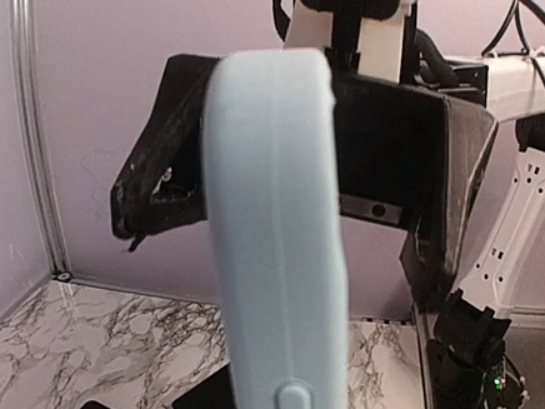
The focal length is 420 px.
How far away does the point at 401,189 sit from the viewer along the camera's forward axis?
0.18 m

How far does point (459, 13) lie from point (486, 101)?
13.08 inches

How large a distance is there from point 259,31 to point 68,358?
1.874ft

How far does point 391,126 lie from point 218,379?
1.536 ft

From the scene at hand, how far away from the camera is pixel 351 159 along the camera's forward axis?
17.7 cm

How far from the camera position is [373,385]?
0.52m

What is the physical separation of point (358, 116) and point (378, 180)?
0.04 m

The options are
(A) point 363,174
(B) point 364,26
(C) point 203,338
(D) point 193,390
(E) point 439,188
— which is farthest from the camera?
(C) point 203,338

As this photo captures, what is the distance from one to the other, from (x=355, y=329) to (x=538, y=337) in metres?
0.32

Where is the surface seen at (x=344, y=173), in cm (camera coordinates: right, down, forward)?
(3.1, -1.4, 18.1)

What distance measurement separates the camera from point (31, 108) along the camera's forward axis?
0.71m

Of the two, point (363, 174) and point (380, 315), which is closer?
point (363, 174)

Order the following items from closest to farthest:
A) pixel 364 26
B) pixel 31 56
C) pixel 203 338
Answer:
pixel 364 26 → pixel 203 338 → pixel 31 56

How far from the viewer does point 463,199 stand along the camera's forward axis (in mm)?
109

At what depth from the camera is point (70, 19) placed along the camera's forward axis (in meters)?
0.66

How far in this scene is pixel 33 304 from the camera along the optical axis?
2.238ft

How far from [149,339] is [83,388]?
13.5 cm

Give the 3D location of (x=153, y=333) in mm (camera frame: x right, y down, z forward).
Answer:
(-189, 200, 624)

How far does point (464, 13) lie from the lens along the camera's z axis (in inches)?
20.79

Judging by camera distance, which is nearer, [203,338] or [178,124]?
[178,124]

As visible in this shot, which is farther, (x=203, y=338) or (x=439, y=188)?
(x=203, y=338)

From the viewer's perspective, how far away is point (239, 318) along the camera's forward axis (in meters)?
0.04

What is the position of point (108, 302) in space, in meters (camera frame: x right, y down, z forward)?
(-0.294, 0.169, 0.698)
